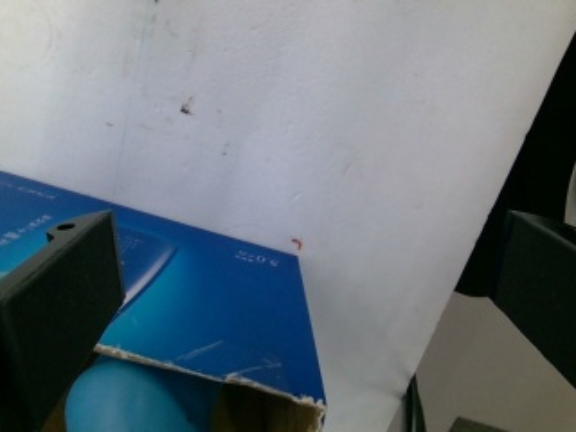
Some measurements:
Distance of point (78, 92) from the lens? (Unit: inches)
10.9in
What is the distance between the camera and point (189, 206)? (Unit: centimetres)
30.7cm
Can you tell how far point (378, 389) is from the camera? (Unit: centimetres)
37.1cm
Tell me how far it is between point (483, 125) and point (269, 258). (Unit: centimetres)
19.4cm
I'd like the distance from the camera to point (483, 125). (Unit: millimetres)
306mm
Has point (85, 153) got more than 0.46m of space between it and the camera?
no
